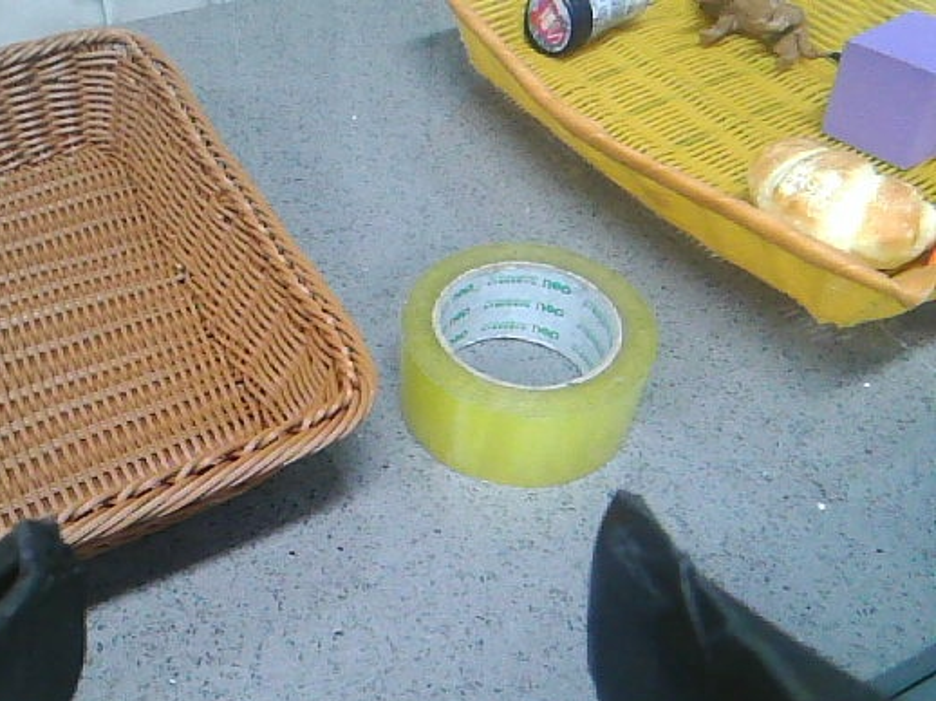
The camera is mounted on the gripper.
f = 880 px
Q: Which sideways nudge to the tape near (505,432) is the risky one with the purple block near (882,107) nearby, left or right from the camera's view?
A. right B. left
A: A
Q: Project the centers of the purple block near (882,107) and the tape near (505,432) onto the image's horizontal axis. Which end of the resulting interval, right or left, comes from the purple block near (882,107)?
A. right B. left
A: A
